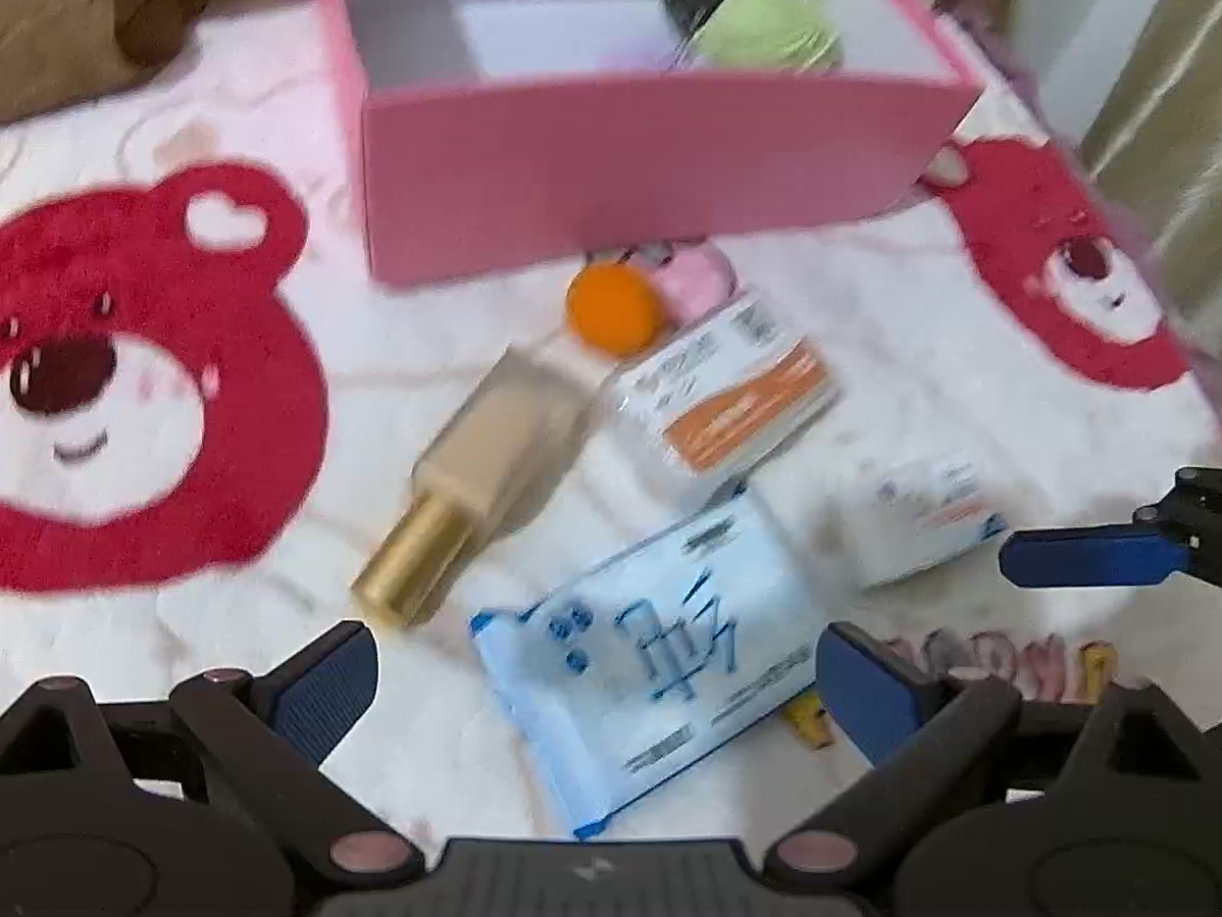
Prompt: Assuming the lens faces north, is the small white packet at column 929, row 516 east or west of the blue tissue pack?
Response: East

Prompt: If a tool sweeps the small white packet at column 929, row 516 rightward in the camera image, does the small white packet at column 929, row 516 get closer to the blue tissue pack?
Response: No

